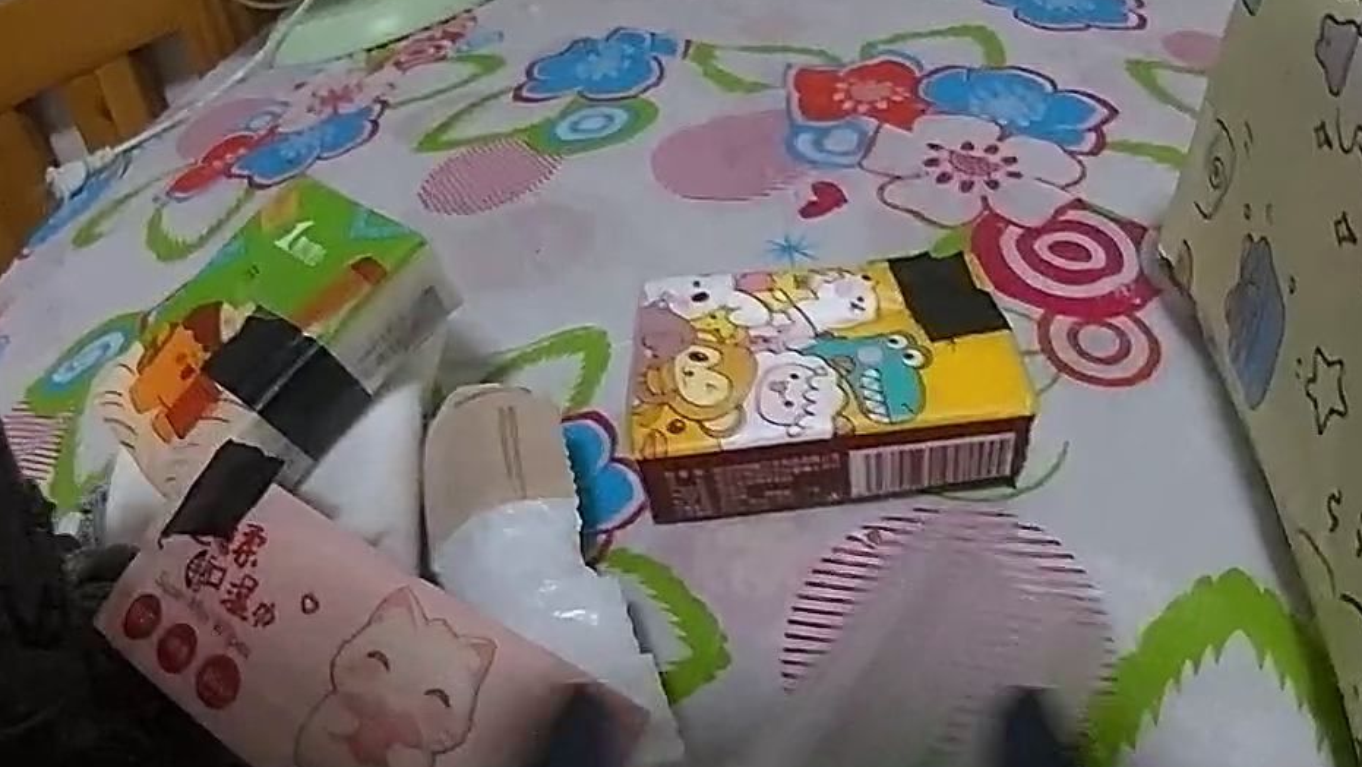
how far is the cloth seen at (998, 101) from the pink tissue pack seen at (365, 690) in real life
In millimetres, please. Use a full sentence. As the crow flies, the pink tissue pack seen at (365, 690) to the cloth seen at (998, 101) is 280 mm.
The length of the yellow patterned box seen at (819, 385) is what in millimetres? Use a full sentence. The true length of the yellow patterned box seen at (819, 385), not its pixel size, is 73 mm.
Could you estimate how far the yellow patterned box seen at (819, 385) is from the camera in millimetres? Use a full sentence. The yellow patterned box seen at (819, 385) sits 162 mm from the camera.
